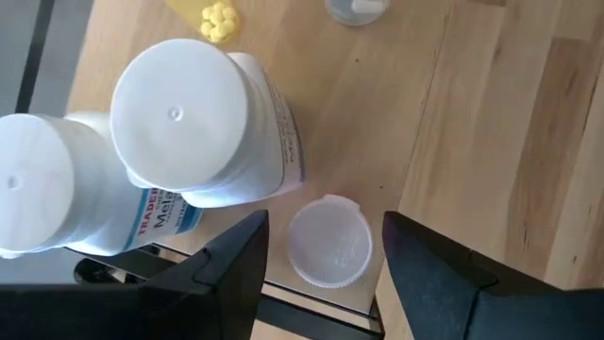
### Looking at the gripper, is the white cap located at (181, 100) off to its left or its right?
left

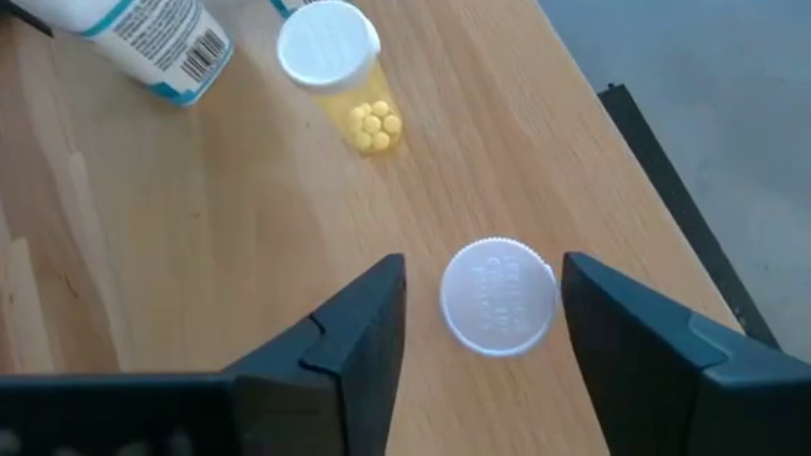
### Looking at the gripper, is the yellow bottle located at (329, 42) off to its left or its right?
left

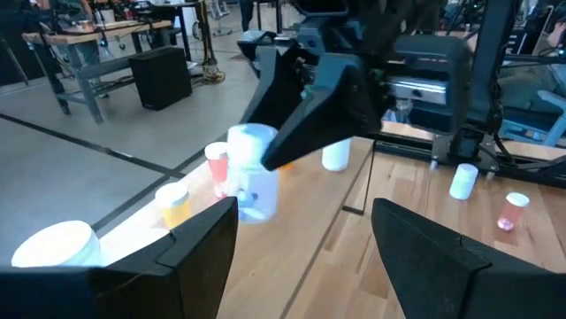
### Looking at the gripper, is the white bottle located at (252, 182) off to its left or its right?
left

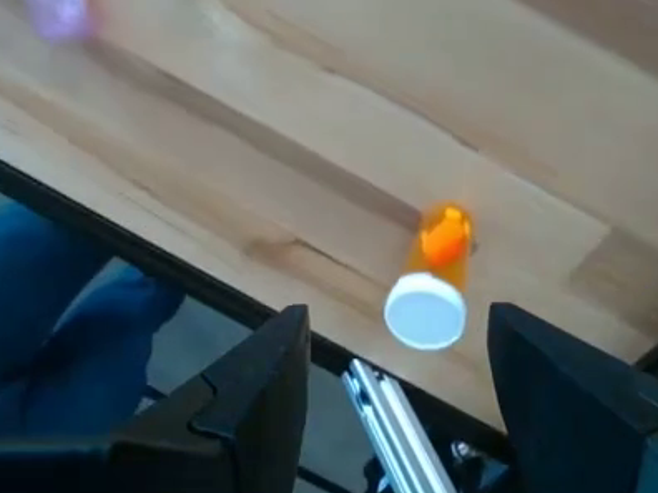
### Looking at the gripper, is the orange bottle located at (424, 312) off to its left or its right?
right

